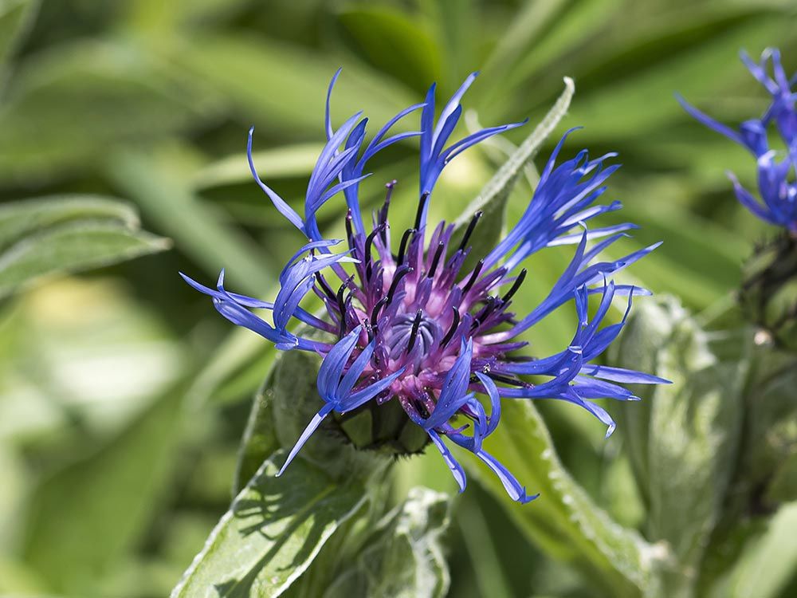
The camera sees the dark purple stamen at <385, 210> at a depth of 20.9 cm.
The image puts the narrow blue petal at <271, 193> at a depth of 19.1 cm.
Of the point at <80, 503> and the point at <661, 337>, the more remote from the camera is the point at <80, 503>.
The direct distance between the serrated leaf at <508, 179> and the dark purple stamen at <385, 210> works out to 1.7 cm.
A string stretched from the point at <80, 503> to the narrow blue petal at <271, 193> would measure 12.8 cm.
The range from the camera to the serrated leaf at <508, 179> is 20.5 cm.
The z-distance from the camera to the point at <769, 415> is 23.6 cm.
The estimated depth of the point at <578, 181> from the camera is 20.8 cm.
